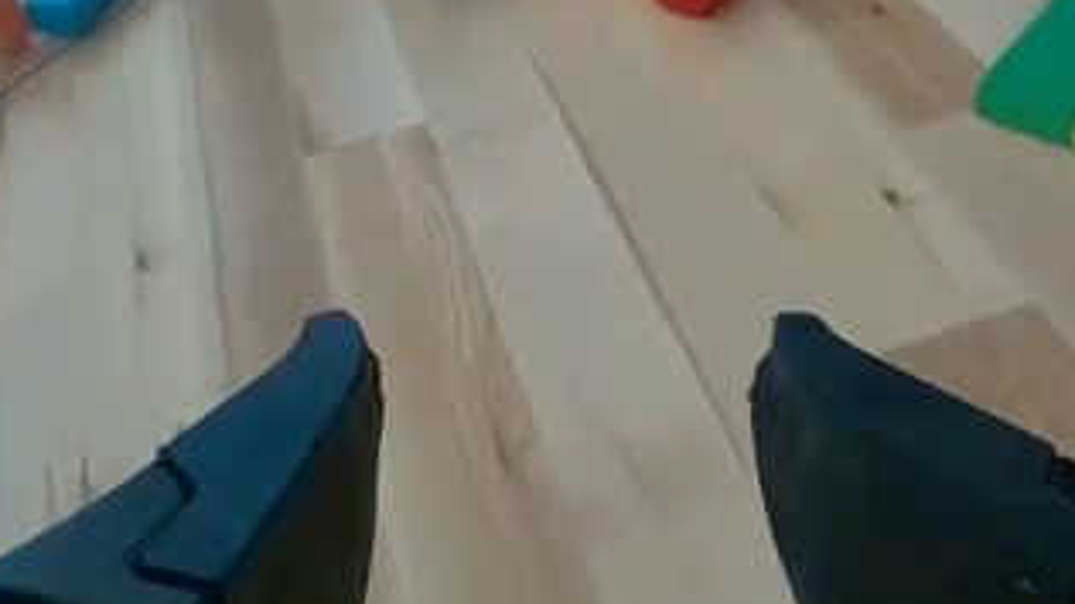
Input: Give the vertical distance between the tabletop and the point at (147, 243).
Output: Around 0.0 cm.
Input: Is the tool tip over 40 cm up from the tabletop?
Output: No.
